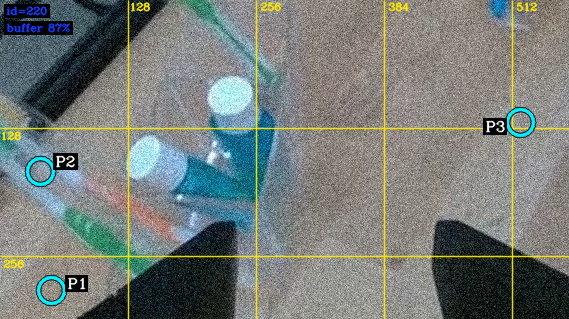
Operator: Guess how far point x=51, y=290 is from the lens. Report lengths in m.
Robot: 0.35
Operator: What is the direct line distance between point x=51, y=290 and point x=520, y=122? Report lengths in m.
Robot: 0.30
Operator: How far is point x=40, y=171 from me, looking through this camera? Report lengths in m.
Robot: 0.21
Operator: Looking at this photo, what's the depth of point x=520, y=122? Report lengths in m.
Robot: 0.36
